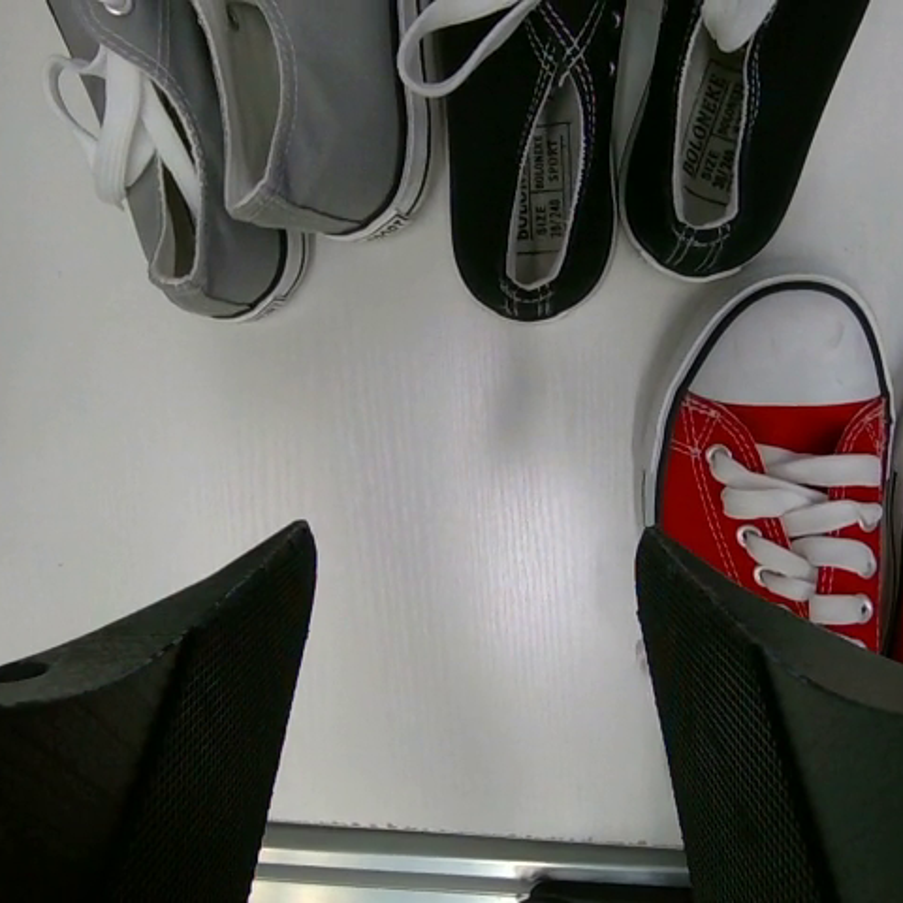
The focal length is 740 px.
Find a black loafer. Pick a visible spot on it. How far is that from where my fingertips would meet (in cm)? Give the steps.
Where the fingertips would meet: pixel (472, 539), depth ~ 14.9 cm
Black loafer: pixel (744, 74), depth ~ 23.7 cm
Ahead = object depth - fingertip depth = 23.7 - 14.9 = 8.8 cm
Right of the fingertips ~ 8.6 cm
Down from the fingertips ~ -14.0 cm
Total distance = sqrt(ahead**2 + right**2 + down**2) = sqrt(8.8**2 + 8.6**2 + (-14.0)**2) = 18.6 cm
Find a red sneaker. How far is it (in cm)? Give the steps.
Pixel: (770, 424)
Opposite edges: (645, 454), (886, 465)
Apparent span = sqrt((886 - 645)**2 + (465 - 454)**2) = 241 px
Actual span ~ 8.4 cm
Distance = focal length * actual span / apparent span = 740 * 8.4 / 241 = 25.8 cm
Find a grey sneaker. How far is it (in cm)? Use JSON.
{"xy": [155, 155], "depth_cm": 27.1}
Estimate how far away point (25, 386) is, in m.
0.35
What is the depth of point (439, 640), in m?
0.34
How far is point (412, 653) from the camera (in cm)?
34.3
